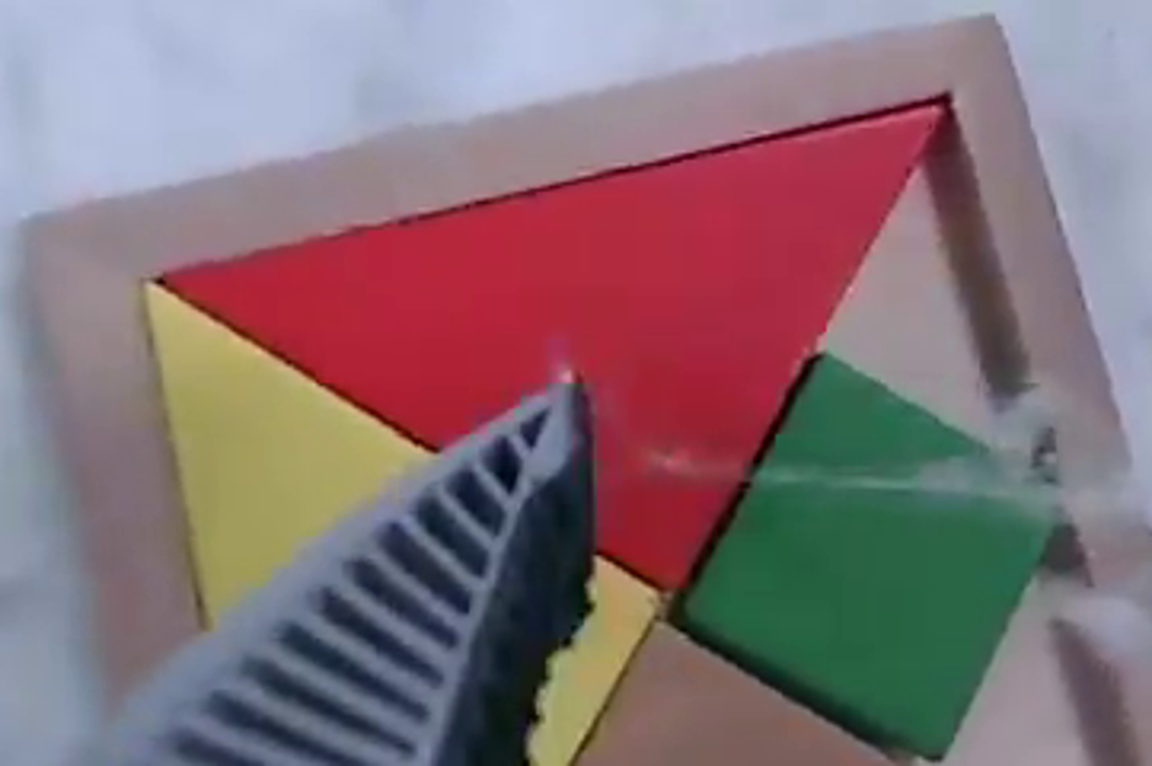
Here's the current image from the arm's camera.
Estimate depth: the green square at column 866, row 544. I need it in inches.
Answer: 6.3
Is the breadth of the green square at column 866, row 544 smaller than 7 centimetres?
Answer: yes
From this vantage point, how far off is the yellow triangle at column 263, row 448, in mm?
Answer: 153
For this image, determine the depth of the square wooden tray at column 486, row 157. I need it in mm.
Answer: 164
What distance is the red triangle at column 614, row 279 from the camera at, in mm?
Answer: 163
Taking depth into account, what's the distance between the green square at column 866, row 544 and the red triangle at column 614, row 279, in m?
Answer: 0.041
